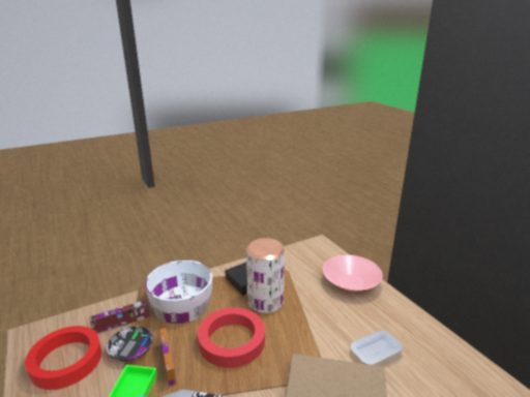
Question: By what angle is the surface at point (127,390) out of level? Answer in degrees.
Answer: Approximately 0°.

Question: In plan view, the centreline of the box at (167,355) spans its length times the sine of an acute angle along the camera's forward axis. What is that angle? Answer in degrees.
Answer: Approximately 70°.

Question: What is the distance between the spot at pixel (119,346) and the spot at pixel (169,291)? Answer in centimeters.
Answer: Approximately 14.7 cm.

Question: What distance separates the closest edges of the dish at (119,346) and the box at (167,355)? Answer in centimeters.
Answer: Approximately 1.2 cm.

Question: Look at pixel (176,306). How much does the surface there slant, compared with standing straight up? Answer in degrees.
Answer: Approximately 4°.

